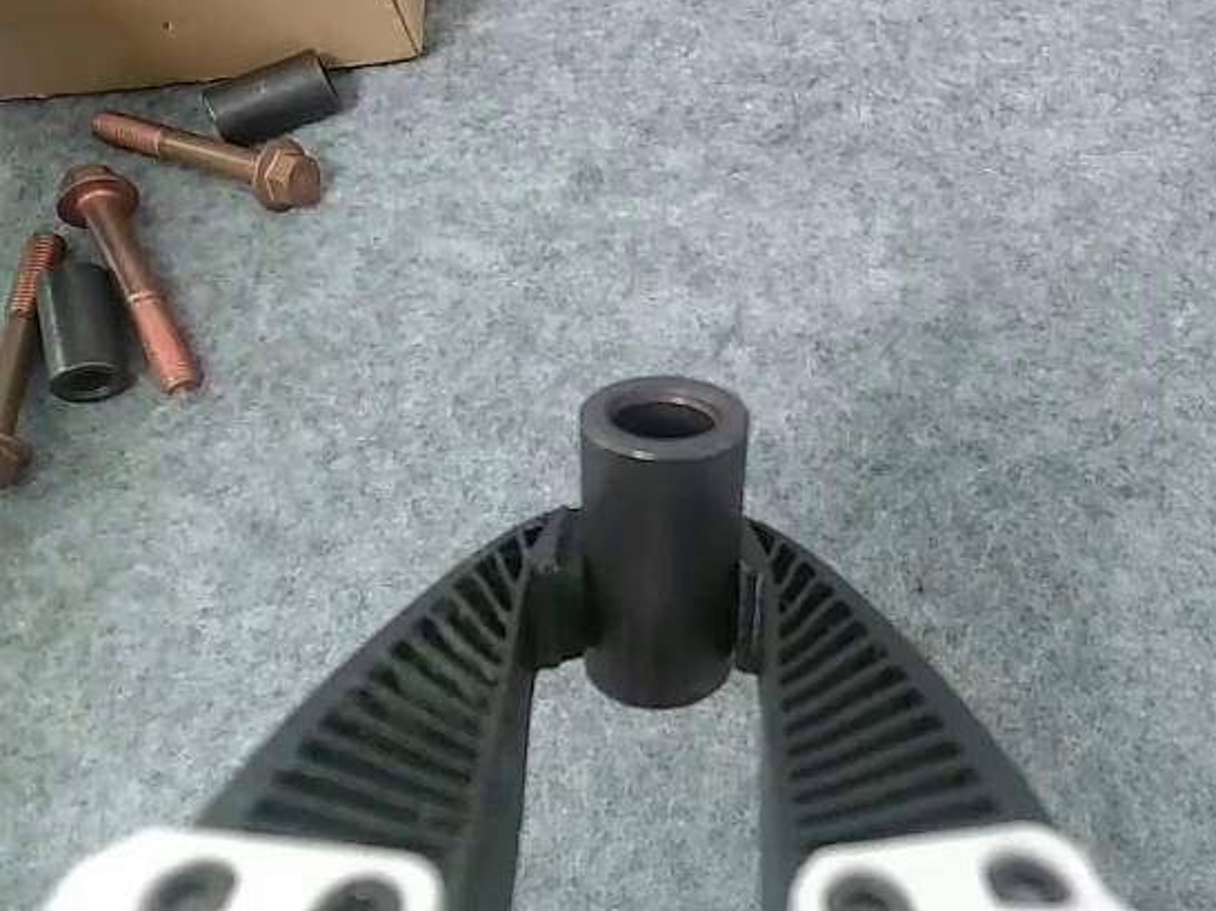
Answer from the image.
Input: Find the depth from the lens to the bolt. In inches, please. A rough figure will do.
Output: 11
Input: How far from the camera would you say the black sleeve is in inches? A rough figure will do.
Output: 4
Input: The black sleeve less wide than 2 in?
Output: Yes.
